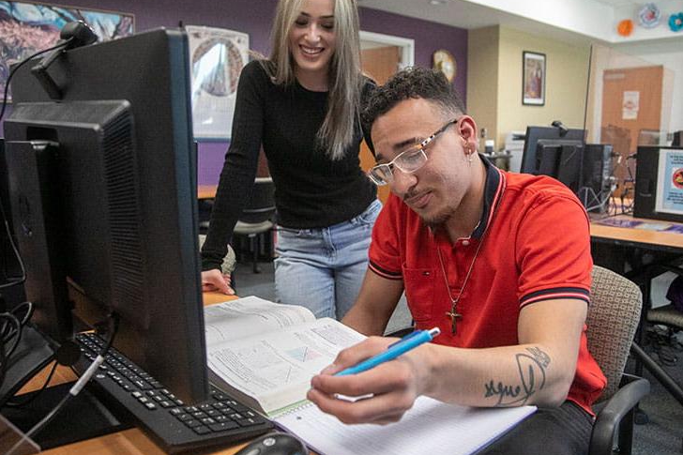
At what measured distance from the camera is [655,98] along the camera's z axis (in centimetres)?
775

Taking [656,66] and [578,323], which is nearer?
[578,323]

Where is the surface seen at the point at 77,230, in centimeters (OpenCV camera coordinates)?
(-31, 0, 69)

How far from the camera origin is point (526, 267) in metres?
0.98

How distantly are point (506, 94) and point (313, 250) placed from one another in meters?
6.07

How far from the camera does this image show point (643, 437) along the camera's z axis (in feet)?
7.33

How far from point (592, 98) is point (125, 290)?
323 inches

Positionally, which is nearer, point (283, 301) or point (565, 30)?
point (283, 301)

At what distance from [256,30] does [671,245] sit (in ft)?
13.2

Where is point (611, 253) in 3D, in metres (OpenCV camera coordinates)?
(1.29, 0.13, 2.68)

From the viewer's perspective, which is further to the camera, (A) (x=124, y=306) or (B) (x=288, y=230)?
(B) (x=288, y=230)

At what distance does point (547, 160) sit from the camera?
268cm

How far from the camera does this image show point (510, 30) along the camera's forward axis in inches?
274

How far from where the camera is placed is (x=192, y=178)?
0.53 metres

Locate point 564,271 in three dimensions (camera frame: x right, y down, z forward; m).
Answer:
(0.37, 0.07, 0.92)

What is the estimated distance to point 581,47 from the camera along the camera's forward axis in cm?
815

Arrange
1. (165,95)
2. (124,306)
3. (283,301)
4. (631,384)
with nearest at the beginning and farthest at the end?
(165,95), (124,306), (631,384), (283,301)

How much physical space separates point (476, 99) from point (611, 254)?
4.87 metres

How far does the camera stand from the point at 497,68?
688cm

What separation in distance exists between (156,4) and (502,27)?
419 cm

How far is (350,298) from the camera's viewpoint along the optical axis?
166 centimetres

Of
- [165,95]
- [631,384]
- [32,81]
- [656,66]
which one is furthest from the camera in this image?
[656,66]

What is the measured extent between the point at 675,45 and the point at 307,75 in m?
7.97
